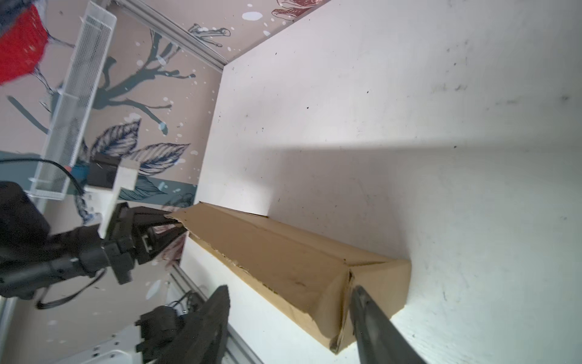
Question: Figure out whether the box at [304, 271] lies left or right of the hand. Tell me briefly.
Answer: The answer is right.

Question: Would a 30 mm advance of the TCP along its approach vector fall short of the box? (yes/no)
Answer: yes

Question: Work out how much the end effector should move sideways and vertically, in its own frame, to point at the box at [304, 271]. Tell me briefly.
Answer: The gripper should go 11 mm right and 32 mm down.

